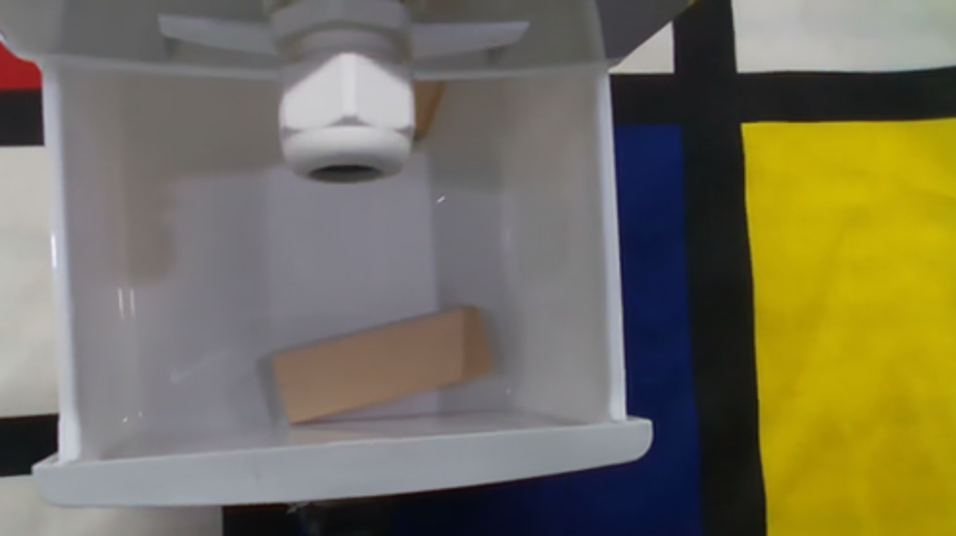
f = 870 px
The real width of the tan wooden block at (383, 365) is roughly 27 mm.
